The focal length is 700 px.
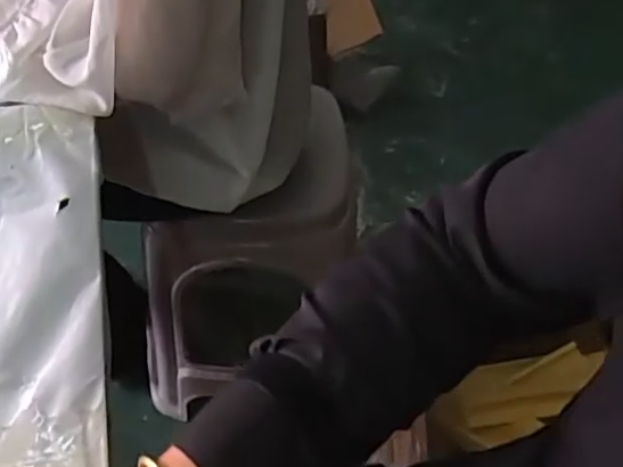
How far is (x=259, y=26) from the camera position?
643 millimetres

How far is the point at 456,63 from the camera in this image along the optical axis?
1832 millimetres

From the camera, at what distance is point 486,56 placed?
184.5cm

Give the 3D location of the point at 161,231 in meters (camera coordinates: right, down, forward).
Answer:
(-0.192, -0.002, 0.875)

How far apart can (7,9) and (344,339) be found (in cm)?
43.5

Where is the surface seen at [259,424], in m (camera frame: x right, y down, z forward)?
(-0.025, 0.086, 0.324)

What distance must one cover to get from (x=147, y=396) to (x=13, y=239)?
79.6cm

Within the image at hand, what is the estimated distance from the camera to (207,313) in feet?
4.206

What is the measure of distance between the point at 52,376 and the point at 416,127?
4.487ft

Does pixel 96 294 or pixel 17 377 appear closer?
pixel 17 377

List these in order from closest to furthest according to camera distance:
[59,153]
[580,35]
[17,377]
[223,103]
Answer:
1. [17,377]
2. [59,153]
3. [223,103]
4. [580,35]

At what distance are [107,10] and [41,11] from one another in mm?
89

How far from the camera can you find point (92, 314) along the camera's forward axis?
0.440m

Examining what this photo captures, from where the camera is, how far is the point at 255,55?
65.8 centimetres

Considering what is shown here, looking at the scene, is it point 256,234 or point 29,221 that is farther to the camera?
point 256,234

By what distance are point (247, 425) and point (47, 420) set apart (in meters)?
0.145

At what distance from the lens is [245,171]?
0.713m

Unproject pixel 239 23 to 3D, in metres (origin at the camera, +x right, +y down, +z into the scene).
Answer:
(-0.064, -0.187, 0.613)

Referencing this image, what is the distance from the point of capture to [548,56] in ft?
5.927

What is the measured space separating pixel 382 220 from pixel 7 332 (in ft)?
3.607

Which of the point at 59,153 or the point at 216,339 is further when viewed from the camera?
the point at 216,339

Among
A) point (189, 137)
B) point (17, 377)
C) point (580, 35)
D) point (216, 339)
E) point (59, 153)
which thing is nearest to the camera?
point (17, 377)

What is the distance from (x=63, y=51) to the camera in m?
0.549
